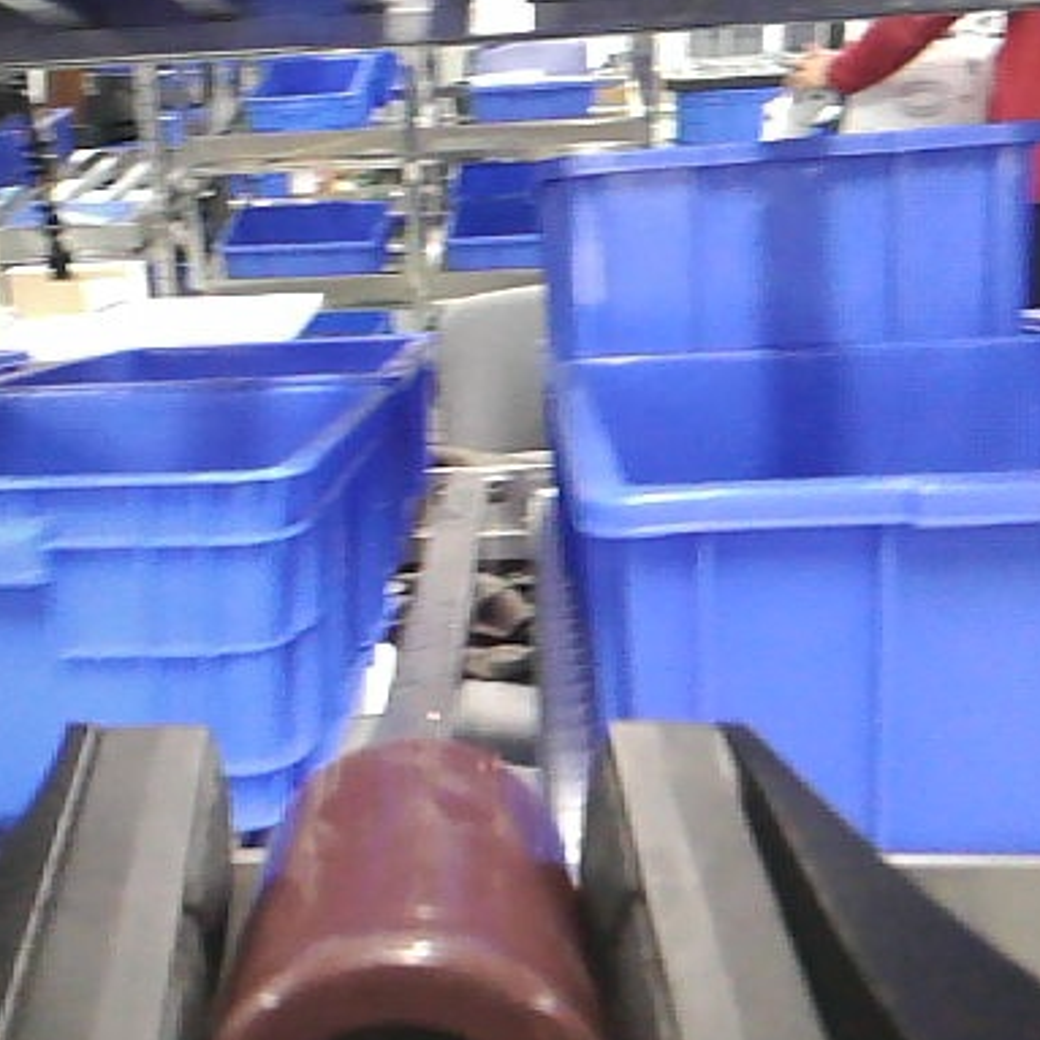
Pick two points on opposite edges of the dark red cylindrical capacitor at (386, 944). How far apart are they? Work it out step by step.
Physical size ≈ 2.6 cm
Edges: (240, 944), (582, 944)
Size in the image = 582 − 240 = 342 px
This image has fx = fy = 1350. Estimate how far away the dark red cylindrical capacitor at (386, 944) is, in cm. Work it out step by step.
Depth = focal length × physical size / size in the image = 1350 × 2.6 / 342 = 10.3 cm
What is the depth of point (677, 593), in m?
0.52
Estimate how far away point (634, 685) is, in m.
0.54
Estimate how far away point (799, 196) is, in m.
0.87
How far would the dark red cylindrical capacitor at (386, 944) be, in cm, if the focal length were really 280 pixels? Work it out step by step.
Depth = focal length × physical size / size in the image = 280 × 2.6 / 342 = 2.1 cm
